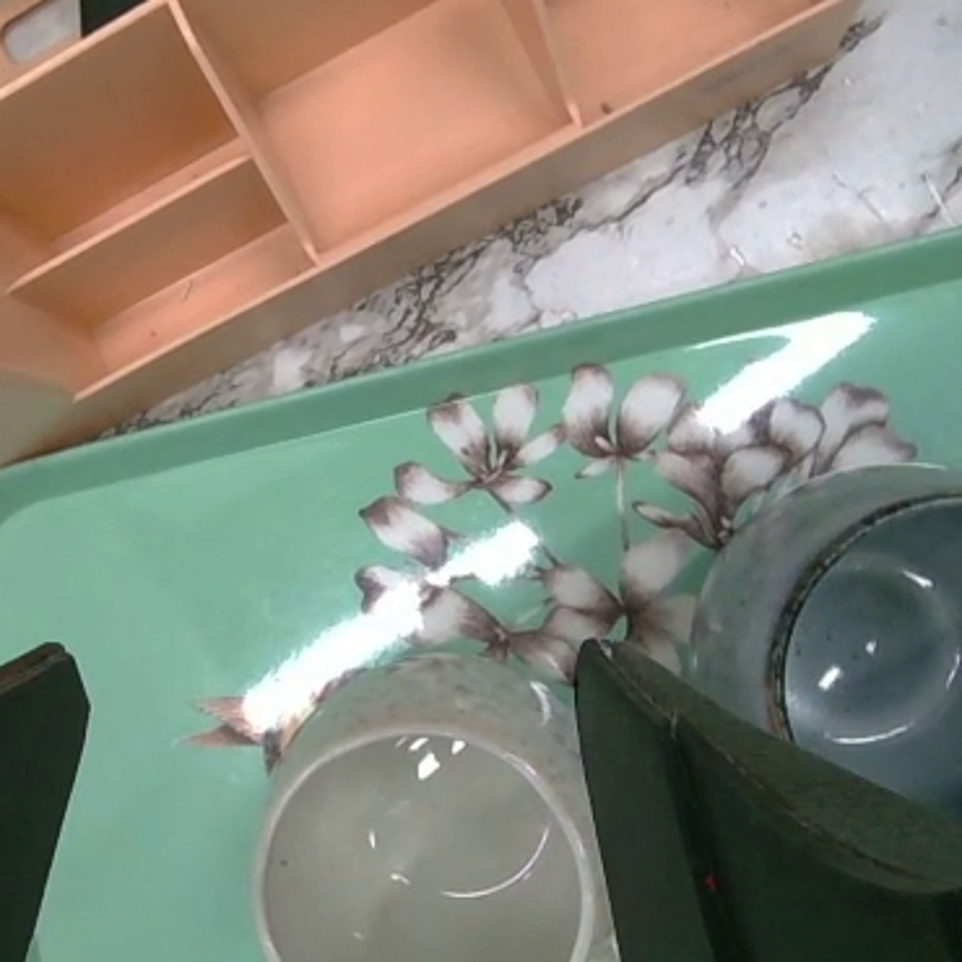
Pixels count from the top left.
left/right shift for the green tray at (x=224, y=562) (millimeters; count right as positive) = -40
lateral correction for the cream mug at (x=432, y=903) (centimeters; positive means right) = 2.4
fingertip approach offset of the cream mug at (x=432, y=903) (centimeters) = 3.0
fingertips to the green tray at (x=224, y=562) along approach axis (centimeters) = 12.3
